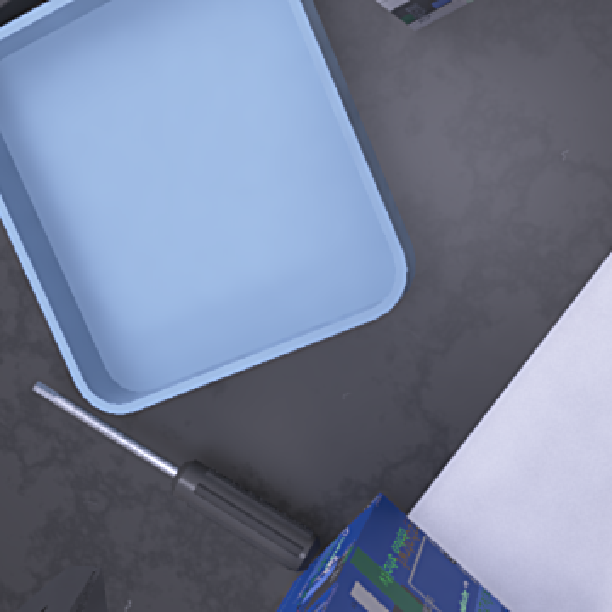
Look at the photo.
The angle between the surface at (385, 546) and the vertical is 0°.
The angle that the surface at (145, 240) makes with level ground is 0°.
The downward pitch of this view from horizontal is 71°.
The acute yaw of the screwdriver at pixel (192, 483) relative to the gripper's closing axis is 29°.
